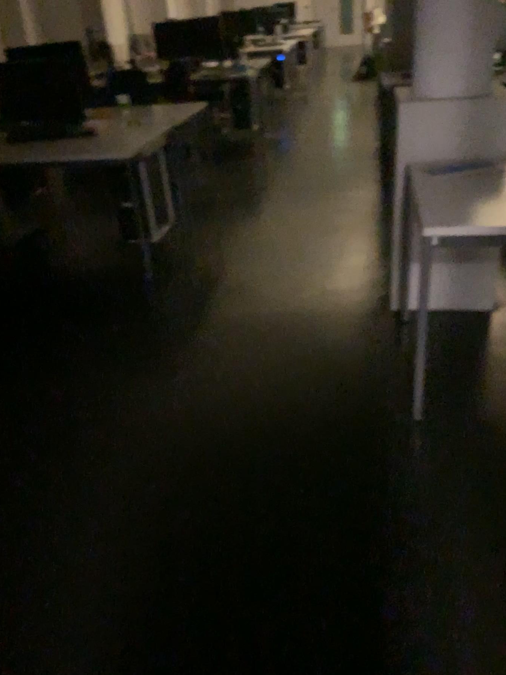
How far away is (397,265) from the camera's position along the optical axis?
3.26 metres

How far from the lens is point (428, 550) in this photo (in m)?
1.70

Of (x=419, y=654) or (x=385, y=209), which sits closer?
(x=419, y=654)

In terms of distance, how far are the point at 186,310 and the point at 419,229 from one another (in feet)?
4.96

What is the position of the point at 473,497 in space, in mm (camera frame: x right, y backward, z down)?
(670, -1859, 484)

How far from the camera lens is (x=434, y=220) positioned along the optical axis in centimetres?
191

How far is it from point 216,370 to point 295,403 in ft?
1.41

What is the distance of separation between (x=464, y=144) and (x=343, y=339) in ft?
3.19

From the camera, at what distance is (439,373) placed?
2439mm

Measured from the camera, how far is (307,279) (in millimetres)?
3388

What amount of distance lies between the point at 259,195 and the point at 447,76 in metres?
2.45

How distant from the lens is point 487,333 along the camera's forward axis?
2.66 meters

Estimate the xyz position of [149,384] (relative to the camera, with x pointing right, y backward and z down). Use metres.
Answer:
(-0.44, -2.56, 0.20)

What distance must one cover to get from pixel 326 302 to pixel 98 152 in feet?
5.08

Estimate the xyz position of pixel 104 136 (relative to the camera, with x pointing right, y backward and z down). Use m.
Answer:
(-0.93, -3.80, -1.26)

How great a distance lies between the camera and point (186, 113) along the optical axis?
4.39m

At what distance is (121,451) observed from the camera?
86.3 inches

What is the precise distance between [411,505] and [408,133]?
5.24 ft

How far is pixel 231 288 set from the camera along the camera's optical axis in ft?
11.1
